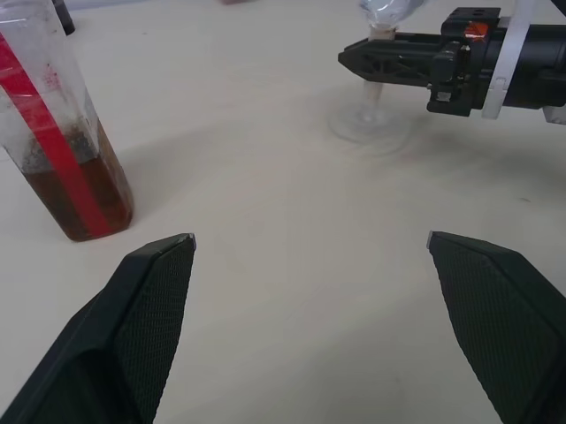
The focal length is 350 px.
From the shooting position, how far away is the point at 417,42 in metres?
0.225

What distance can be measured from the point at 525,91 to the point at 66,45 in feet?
0.827

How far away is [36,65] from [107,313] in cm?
13.5

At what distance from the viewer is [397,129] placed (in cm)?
30.9

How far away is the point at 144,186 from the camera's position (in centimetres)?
25.4

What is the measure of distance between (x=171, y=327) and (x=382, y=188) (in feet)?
0.677

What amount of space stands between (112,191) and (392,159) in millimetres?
205

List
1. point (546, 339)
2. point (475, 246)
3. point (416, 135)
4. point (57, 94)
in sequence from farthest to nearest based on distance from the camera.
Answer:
point (416, 135) → point (57, 94) → point (475, 246) → point (546, 339)

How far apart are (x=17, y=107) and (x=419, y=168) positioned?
25.4 cm

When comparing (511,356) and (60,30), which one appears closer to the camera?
(511,356)

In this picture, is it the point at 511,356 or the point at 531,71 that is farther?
the point at 531,71

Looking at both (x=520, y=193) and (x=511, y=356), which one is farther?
(x=520, y=193)

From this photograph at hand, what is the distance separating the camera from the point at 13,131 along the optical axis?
0.153 m

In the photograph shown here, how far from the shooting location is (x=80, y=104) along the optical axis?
17.4 centimetres

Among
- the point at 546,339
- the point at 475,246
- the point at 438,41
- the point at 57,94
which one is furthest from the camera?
the point at 438,41

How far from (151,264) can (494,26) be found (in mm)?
233

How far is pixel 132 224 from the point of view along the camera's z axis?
0.231 metres

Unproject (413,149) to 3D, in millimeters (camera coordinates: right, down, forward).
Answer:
(105, -53, 289)

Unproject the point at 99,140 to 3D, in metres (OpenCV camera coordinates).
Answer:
(-0.106, -0.042, 0.196)

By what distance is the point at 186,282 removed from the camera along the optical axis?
0.095 meters

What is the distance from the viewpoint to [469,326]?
3.20 inches

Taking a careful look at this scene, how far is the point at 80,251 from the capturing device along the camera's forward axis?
0.216 m

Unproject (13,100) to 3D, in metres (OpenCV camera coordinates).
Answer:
(-0.115, -0.048, 0.144)
